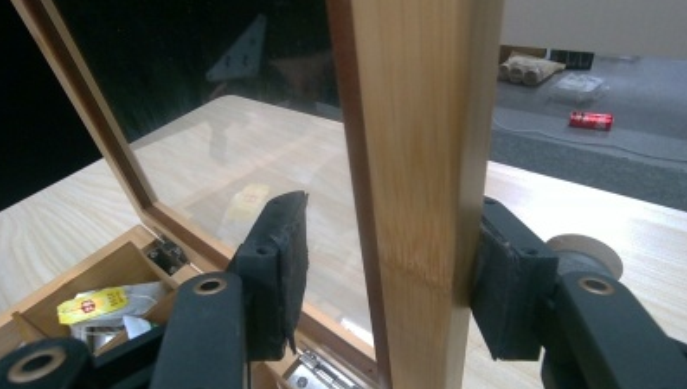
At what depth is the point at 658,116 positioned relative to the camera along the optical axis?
143.8cm

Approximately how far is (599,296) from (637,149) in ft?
5.282

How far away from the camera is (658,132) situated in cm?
137.3

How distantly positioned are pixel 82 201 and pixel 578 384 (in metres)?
0.501

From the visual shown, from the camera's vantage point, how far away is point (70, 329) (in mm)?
222

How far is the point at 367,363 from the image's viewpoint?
5.45 inches

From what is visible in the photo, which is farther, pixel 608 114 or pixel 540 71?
pixel 540 71

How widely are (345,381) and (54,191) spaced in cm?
47.6

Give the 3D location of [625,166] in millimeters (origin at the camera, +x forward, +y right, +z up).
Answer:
(1260, 956, 94)

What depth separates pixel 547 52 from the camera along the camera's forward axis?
184.4cm

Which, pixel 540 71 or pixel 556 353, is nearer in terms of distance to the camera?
pixel 556 353

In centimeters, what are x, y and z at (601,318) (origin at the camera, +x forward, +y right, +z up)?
(5.8, 4.0, -2.0)

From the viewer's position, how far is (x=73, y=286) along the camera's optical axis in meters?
0.226

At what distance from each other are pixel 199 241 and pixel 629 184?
1404mm

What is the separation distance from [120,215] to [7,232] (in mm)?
131

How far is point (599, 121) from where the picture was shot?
1426mm

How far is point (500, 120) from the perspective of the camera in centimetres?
159.2

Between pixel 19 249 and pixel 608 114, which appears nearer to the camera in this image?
pixel 19 249

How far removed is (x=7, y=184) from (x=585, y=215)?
2.937 feet

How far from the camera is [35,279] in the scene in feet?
1.125

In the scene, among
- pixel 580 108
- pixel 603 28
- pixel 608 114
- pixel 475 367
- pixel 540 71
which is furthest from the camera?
pixel 540 71

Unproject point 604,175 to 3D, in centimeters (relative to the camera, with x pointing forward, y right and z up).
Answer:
(124.3, 87.2, 6.3)

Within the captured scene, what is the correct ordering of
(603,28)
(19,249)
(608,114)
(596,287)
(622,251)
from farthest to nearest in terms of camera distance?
1. (608,114)
2. (603,28)
3. (19,249)
4. (622,251)
5. (596,287)
